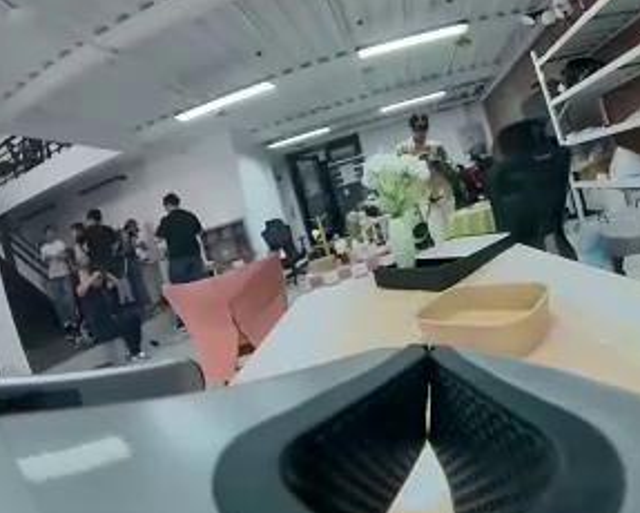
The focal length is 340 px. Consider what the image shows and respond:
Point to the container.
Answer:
(485, 315)

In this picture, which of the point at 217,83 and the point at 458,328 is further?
the point at 217,83

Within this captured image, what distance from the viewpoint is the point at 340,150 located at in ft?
16.602

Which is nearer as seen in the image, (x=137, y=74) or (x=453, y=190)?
(x=453, y=190)

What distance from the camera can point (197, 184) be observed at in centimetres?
533.4

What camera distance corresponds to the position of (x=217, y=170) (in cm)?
522.1

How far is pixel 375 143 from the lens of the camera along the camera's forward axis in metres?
4.914

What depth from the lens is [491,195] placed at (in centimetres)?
112.7

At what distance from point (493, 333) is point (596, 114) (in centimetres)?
347.9

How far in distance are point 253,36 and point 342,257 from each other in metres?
2.460

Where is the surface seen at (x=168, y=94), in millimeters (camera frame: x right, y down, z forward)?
(-1946, -1844, 3878)

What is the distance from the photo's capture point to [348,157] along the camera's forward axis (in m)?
5.049

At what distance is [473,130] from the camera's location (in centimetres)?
482.0

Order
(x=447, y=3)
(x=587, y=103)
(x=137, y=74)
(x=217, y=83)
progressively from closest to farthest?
(x=587, y=103) < (x=447, y=3) < (x=137, y=74) < (x=217, y=83)

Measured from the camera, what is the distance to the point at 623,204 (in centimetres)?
239.2

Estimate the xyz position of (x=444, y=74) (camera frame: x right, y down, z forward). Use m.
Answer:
(1.785, -2.744, 4.346)

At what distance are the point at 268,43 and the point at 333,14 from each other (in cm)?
78.3

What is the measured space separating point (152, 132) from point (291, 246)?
267.5 cm
